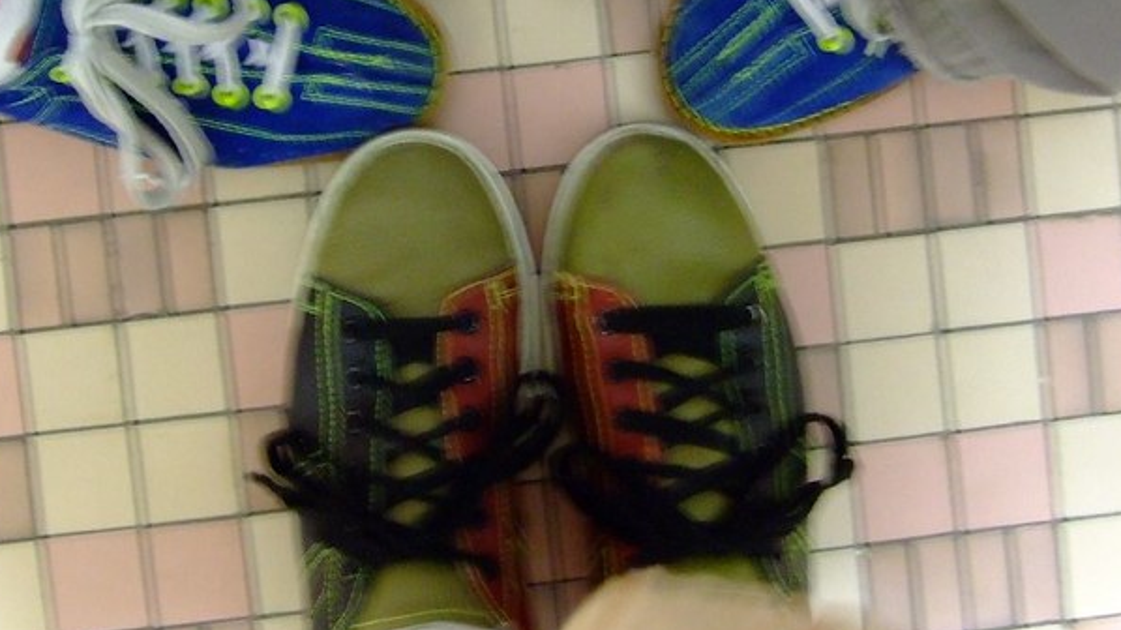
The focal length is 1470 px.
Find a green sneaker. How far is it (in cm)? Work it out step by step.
Location: (413, 394)
Edges: (405, 625), (424, 134)
Size in pixels = √((424 - 405)² + (625 - 134)²) = 491 px
Actual size ≈ 19.7 cm
Depth = focal length × actual size / size in pixels = 1470 × 19.7 / 491 = 59.0 cm
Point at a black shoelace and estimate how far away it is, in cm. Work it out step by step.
Location: (396, 447)
Edges: (302, 512), (548, 374)
Size in pixels = √((548 - 302)² + (512 - 374)²) = 282 px
Actual size ≈ 11.2 cm
Depth = focal length × actual size / size in pixels = 1470 × 11.2 / 282 = 58.4 cm
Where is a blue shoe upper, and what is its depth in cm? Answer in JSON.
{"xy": [227, 79], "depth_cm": 57.0}
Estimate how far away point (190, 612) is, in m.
0.609
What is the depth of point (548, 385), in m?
0.610
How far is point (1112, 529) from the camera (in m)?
0.613
